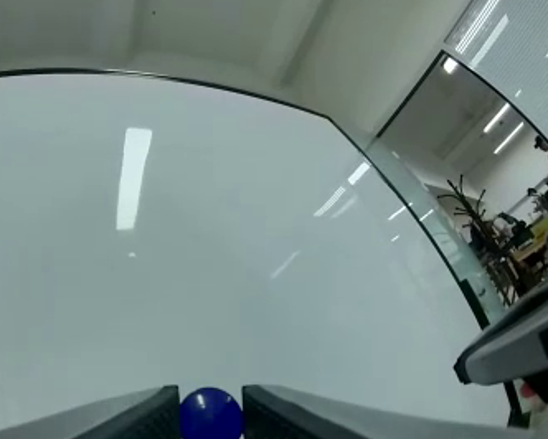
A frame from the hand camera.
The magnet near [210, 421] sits 7.1 cm from the camera.
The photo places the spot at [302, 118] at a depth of 64.5 cm.
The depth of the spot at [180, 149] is 30.3 cm.
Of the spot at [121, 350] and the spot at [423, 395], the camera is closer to the spot at [121, 350].
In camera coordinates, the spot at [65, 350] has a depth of 10.6 cm.
